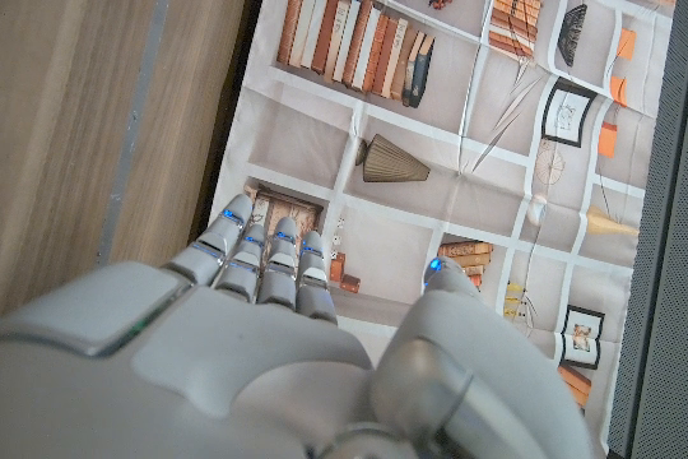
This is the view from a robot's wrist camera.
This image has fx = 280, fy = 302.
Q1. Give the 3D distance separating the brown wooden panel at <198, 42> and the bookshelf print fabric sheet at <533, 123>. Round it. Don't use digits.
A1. Fifty-eight centimetres

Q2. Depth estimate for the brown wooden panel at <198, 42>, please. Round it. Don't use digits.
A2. Thirty-one centimetres

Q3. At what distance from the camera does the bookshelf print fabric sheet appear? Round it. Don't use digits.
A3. Fifty-four centimetres

